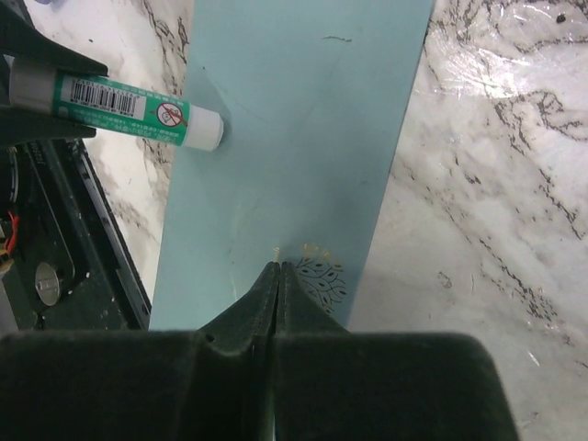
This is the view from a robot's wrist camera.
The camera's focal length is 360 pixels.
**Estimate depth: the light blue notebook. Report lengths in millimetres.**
~143 millimetres

